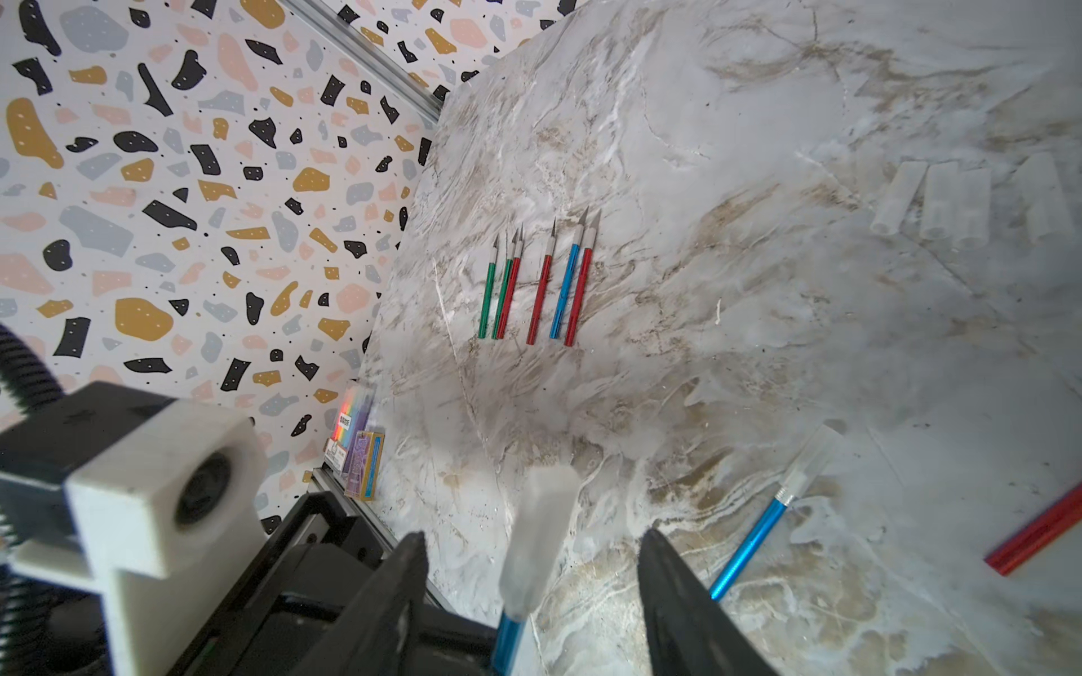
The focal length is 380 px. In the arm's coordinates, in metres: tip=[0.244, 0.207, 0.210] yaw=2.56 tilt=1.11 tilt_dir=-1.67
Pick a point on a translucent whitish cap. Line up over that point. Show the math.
Translucent whitish cap: at (824, 442)
Where the gripper would land: (758, 543)
Offset right in the image ≈ 0.045 m
Offset up in the image ≈ 0.048 m
Image right, in the arm's axes = (cos(yaw), sin(yaw)) = (cos(2.56), sin(2.56)) = (-0.836, 0.549)
Image up, in the arm's axes = (-sin(yaw), cos(yaw)) = (-0.549, -0.836)
Move = offset right × image right + offset up × image up = 0.045 × (-0.836, 0.549) + 0.048 × (-0.549, -0.836) = (-0.064, -0.015) m
New position = tip + move = (0.244, 0.207) + (-0.064, -0.015) = (0.180, 0.192) m
Distance to move = √((-0.064)² + (-0.015)²) = 0.066 m
Lined up before moving (within 0.02 m)? 0.066 ≥ 0.02, so no
